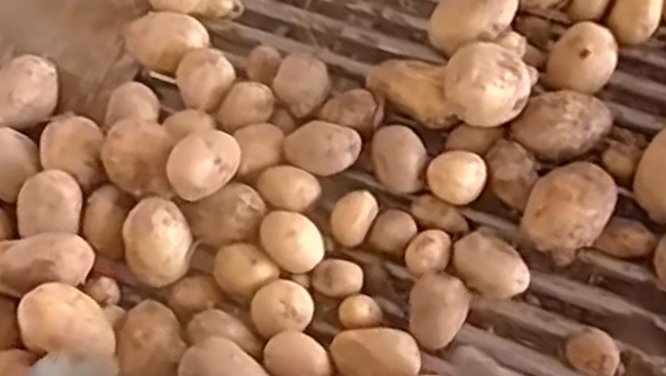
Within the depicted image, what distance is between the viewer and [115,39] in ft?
2.613

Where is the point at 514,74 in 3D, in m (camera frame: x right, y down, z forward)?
(0.140, -0.087, 0.652)

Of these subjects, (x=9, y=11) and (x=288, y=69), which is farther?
(x=9, y=11)

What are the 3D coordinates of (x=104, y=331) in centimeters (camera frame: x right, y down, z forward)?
(-17.2, 10.8, 62.3)

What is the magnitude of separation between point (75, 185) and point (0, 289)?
10.0cm

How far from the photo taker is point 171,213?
0.665 m

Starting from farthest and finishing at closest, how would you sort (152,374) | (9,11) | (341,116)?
(9,11) → (341,116) → (152,374)

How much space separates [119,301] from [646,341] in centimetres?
41.8

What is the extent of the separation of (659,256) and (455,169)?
17.1 cm

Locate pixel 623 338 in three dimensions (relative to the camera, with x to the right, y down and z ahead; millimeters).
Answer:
(227, 118, 653)

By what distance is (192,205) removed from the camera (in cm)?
68.8

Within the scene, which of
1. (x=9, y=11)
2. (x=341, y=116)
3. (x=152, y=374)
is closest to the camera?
(x=152, y=374)

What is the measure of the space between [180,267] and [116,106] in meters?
0.159

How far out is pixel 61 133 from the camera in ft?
2.277

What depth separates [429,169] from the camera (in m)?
0.670

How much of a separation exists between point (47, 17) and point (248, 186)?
304mm

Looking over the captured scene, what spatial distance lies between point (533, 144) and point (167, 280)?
12.32 inches

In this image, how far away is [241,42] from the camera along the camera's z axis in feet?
2.628

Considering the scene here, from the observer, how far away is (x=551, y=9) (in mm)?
749

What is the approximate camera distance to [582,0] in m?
0.742

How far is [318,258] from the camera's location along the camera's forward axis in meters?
0.659

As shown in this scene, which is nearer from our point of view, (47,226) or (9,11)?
(47,226)

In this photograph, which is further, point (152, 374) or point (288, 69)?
point (288, 69)
